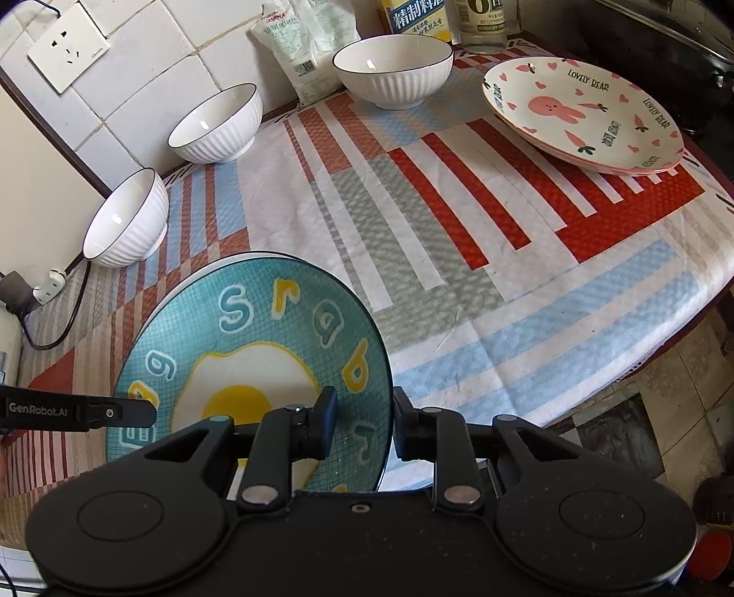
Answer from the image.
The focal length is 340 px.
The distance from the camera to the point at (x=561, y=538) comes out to 4 cm.
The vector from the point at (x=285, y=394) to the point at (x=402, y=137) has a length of 24 cm.
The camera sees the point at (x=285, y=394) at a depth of 18 cm.
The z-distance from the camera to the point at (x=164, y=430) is 19 cm.
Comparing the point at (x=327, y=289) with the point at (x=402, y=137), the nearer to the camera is the point at (x=327, y=289).
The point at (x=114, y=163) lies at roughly 34 cm from the camera.
